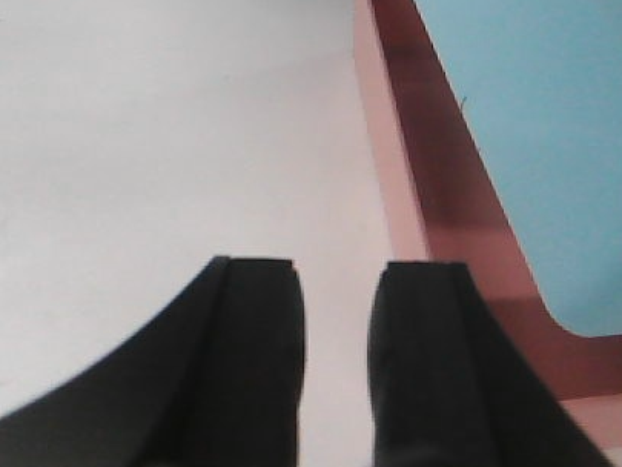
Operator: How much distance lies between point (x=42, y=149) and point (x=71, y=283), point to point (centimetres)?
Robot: I get 9.8 cm.
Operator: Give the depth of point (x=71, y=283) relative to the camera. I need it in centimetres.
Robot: I'd say 41.9 cm.
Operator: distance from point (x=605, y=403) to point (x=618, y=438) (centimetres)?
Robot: roughly 7.1 cm
